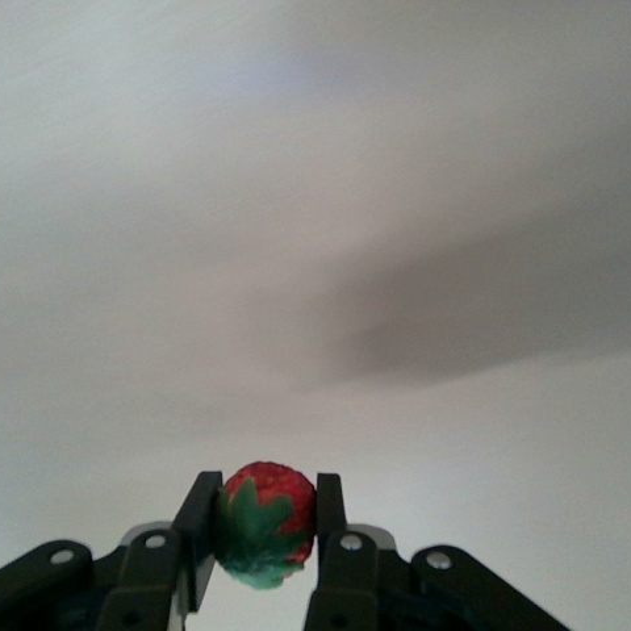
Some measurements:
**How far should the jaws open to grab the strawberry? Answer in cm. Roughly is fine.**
Probably around 3 centimetres.

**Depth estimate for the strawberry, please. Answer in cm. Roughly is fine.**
About 13 centimetres.

